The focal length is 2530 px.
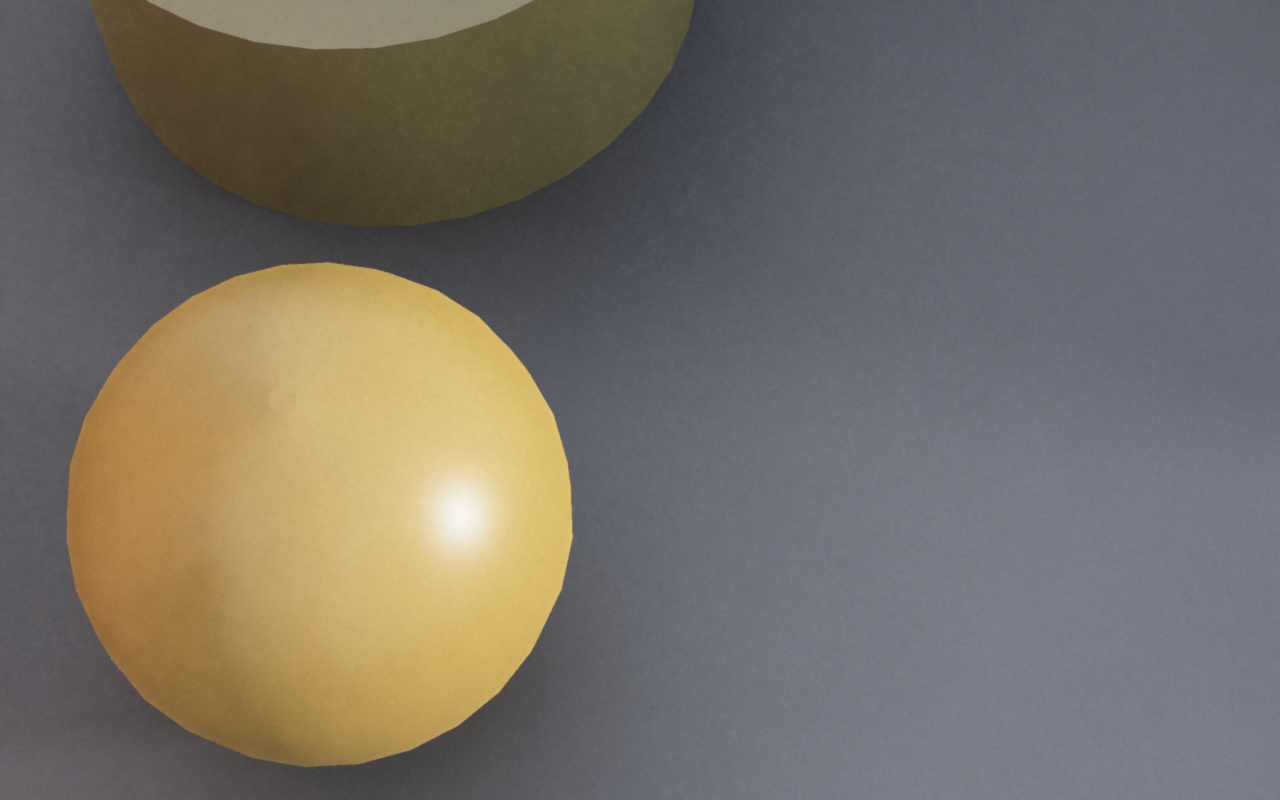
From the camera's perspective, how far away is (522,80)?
372mm

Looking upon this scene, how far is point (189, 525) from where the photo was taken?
30.7 centimetres

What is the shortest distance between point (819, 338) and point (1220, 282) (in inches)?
2.45

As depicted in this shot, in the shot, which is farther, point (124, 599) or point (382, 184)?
point (382, 184)

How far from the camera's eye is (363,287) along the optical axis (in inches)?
12.76

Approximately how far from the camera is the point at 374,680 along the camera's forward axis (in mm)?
313

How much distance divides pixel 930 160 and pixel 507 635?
12.0 centimetres

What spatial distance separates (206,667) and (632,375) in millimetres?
96

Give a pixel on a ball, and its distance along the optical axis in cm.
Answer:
(319, 514), 30.5 cm

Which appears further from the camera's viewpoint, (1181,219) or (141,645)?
(1181,219)

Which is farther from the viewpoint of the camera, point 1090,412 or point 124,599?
point 1090,412

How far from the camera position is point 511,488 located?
318 millimetres

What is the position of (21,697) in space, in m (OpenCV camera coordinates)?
(-0.089, 0.043, 0.363)

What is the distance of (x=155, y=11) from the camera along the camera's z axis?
0.361 meters

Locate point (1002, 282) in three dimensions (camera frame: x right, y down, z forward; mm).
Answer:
(56, -18, 389)

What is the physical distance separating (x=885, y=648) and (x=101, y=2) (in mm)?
150

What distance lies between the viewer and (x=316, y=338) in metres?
0.313

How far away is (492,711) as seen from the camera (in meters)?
0.360
